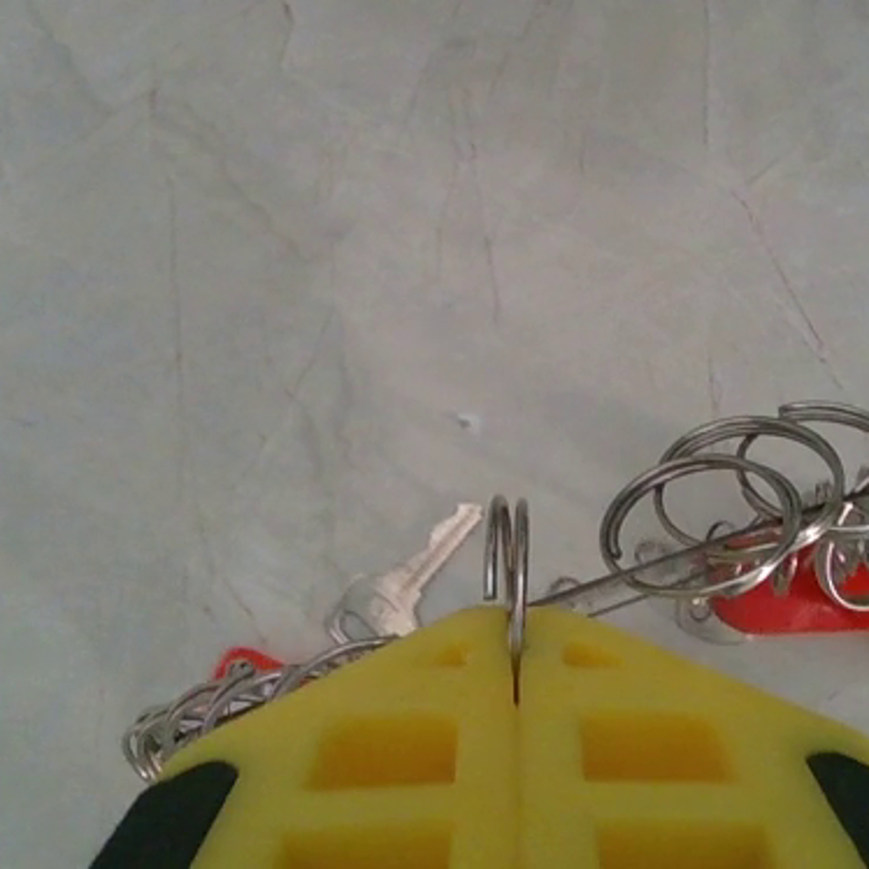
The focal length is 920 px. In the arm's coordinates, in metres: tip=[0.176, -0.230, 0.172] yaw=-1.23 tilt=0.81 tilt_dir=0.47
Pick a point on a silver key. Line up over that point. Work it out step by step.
Silver key: pixel (403, 582)
Spot straight below the gripper: (592, 649)
Error right in the picture ~ -0.051 m
Error up in the picture ~ 0.018 m
Picture right, in the arm's axes = (cos(yaw), sin(yaw)) = (cos(-1.23), sin(-1.23)) = (0.334, -0.942)
Picture up, in the arm's axes = (-sin(yaw), cos(yaw)) = (0.942, 0.334)
Move = error right * picture right + error up * picture up = -0.051 * (0.334, -0.942) + 0.018 * (0.942, 0.334) = (0.000, 0.054) m
New position = tip + move = (0.176, -0.230) + (0.000, 0.054) = (0.176, -0.176) m
Distance to move = sqrt(0.000**2 + 0.054**2) = 0.054 m
Lined up already (within 0.02 m)? 0.054 >= 0.02, so no
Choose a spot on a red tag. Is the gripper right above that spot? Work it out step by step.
Red tag: pixel (856, 628)
Spot straight below the gripper: (592, 649)
Error right in the picture ~ 0.067 m
Error up in the picture ~ 0.005 m
Picture right, in the arm's axes = (cos(yaw), sin(yaw)) = (cos(-1.23), sin(-1.23)) = (0.334, -0.942)
Picture up, in the arm's axes = (-sin(yaw), cos(yaw)) = (0.942, 0.334)
Move = error right * picture right + error up * picture up = 0.067 * (0.334, -0.942) + 0.005 * (0.942, 0.334) = (0.027, -0.061) m
New position = tip + move = (0.176, -0.230) + (0.027, -0.061) = (0.203, -0.291) m
Distance to move = sqrt(0.027**2 + (-0.061)**2) = 0.067 m
Lined up (within 0.02 m)? 0.067 >= 0.02, so no
